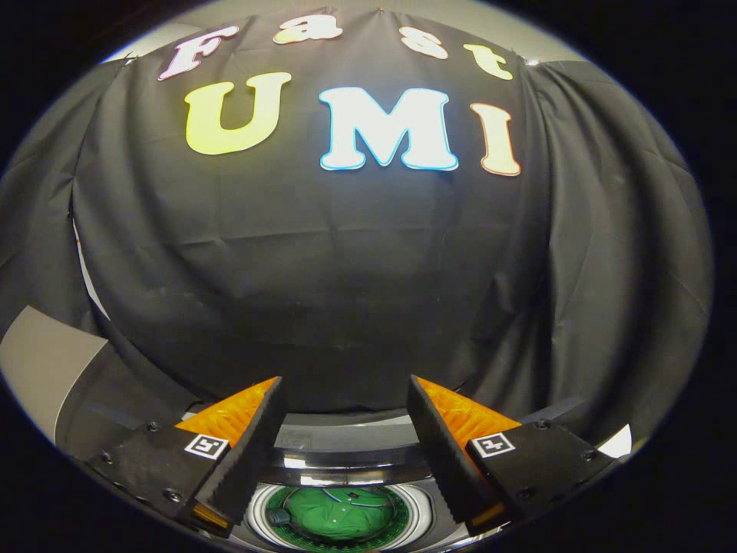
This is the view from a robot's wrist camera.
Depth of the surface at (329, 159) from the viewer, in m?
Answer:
Around 0.581 metres
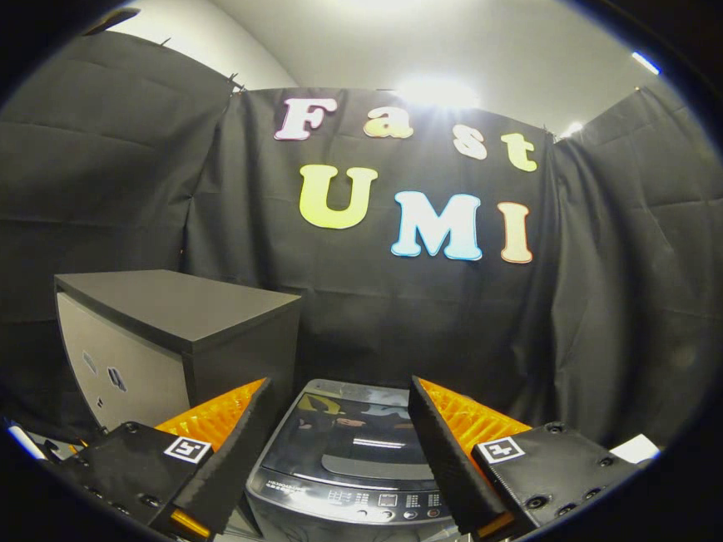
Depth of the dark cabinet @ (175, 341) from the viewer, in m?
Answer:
Around 0.201 metres
